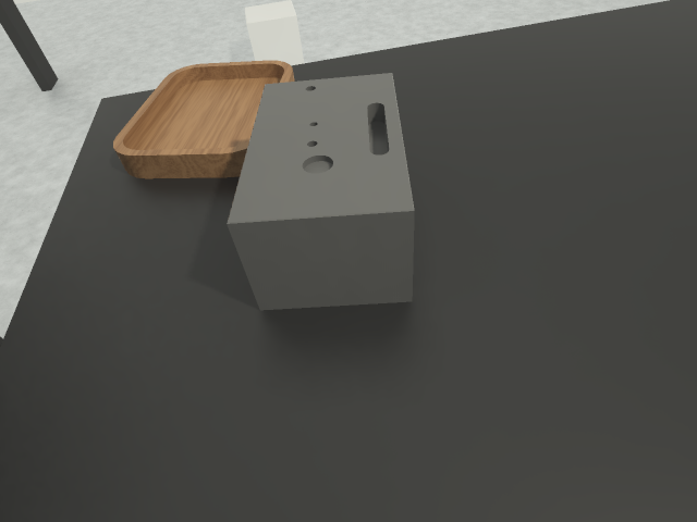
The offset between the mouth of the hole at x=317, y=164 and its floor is 4 mm.
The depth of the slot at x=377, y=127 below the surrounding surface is 12 mm.
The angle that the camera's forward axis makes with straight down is 43 deg.
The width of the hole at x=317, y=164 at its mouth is 16 mm.
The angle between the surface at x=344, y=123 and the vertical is 90 deg.
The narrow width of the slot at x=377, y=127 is 10 mm.
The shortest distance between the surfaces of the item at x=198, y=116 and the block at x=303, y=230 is 14 mm.
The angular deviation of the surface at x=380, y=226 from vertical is 0 deg.
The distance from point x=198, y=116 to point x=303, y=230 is 245 mm.
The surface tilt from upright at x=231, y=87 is 90 deg.
